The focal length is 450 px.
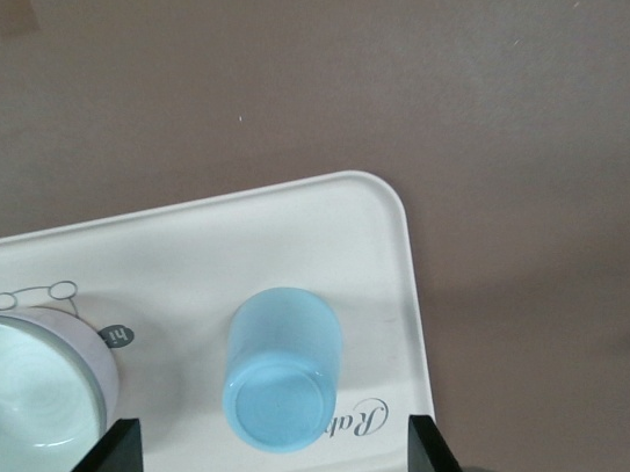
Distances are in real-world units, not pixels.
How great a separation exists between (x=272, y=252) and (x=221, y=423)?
128 millimetres

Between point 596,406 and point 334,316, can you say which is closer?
point 334,316

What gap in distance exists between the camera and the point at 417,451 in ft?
0.438

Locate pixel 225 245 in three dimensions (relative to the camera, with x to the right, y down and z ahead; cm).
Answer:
(-5.7, 0.6, 28.7)

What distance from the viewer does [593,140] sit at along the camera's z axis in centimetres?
28.8

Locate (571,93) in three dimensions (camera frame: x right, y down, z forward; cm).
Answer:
(15.8, -8.8, 28.2)

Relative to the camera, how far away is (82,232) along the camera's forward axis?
0.282 meters

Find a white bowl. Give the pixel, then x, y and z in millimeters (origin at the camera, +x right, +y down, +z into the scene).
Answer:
(6, 378), at (-199, 92, 279)

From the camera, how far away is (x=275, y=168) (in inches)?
11.11

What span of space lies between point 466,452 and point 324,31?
300 mm

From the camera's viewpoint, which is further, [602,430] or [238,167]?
[602,430]

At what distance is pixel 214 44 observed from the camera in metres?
0.269

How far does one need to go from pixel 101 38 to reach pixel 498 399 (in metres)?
0.348

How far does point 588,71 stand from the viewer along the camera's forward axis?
28.0cm

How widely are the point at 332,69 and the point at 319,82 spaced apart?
1.1 cm

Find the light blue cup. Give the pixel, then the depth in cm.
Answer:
(281, 378), 20.2 cm

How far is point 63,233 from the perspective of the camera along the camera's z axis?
0.282 m

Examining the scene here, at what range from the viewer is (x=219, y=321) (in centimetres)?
29.5

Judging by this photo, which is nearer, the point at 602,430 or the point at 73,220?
the point at 73,220
